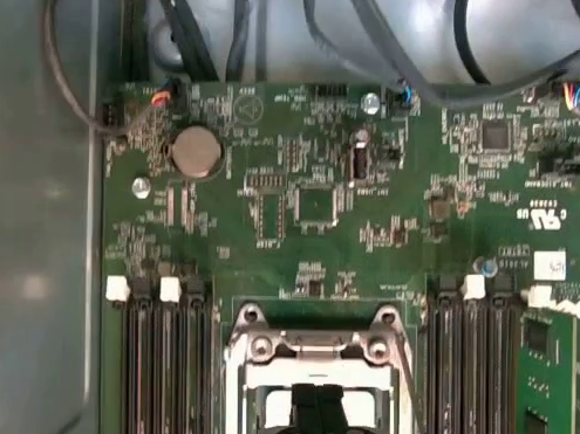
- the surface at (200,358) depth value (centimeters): 18.8
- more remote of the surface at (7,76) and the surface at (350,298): surface at (350,298)
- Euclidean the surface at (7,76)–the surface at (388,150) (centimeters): 13.5
